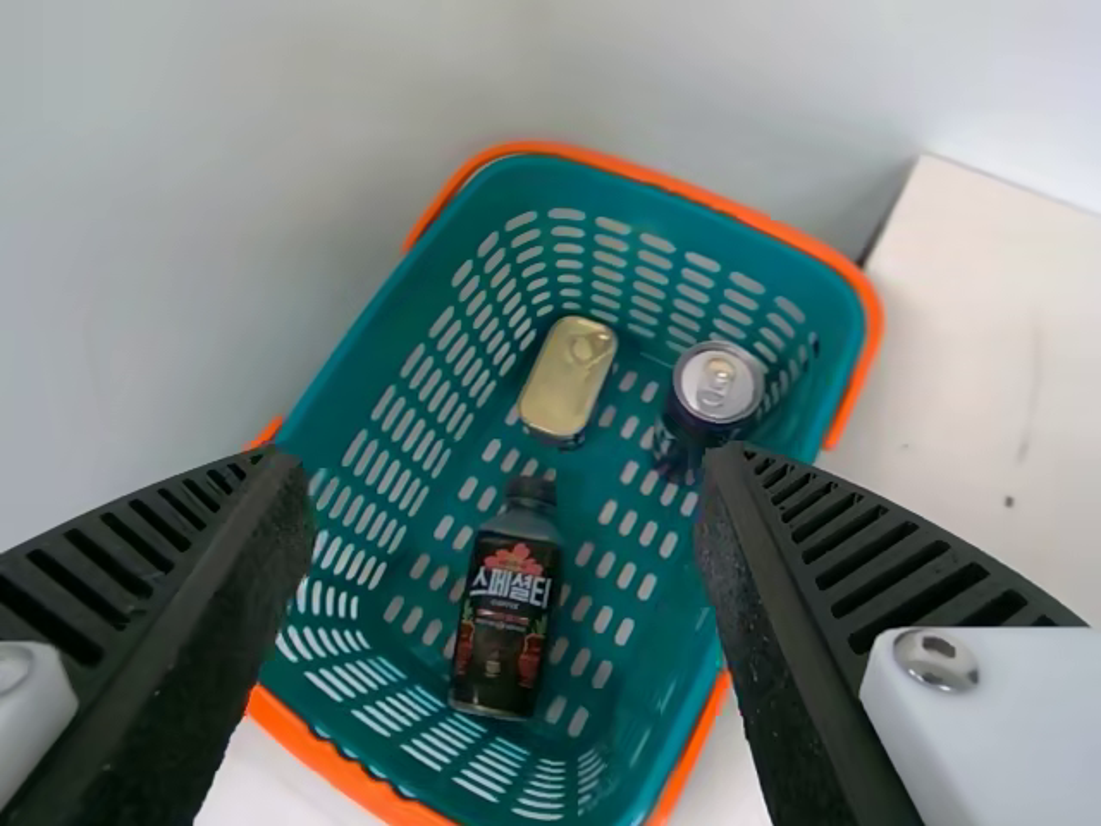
is the coffee bottle over 39 mm wide
(yes/no)
Answer:
Yes
Length of the coffee bottle (longest side)?
Answer:
161 mm
Tell me the distance between the camera and the basket.
Answer:
433 mm
